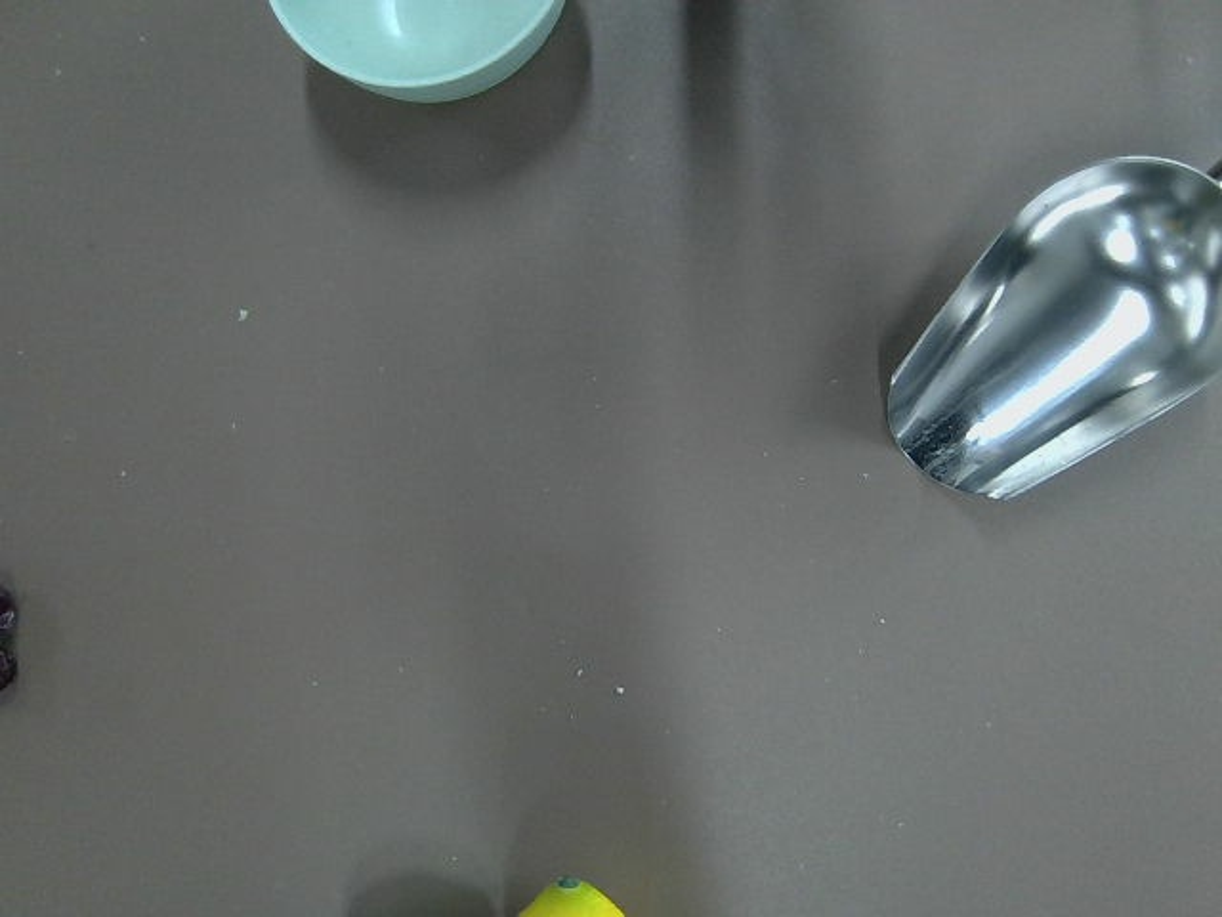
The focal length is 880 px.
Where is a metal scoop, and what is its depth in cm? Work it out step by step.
Location: (1083, 325)
Edges: (1013, 222), (1130, 428)
Apparent size = √((1130 - 1013)² + (428 - 222)²) = 237 px
Actual size ≈ 9.5 cm
Depth = focal length · actual size / apparent size = 880 · 9.5 / 237 = 35.3 cm
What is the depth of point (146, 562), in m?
0.420
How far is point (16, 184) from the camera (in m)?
0.436
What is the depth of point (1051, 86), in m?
0.388
